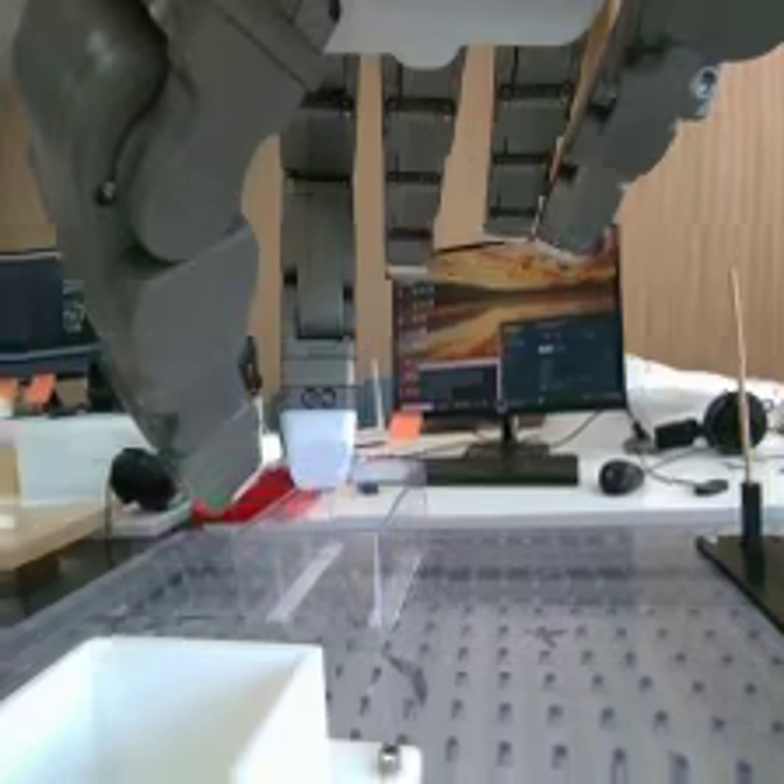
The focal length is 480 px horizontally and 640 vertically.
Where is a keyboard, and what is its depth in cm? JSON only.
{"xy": [533, 470], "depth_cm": 92.4}
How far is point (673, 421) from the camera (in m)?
1.08
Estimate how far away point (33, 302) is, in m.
1.56
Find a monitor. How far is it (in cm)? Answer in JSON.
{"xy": [491, 330], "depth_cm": 112.3}
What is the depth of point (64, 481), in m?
1.25
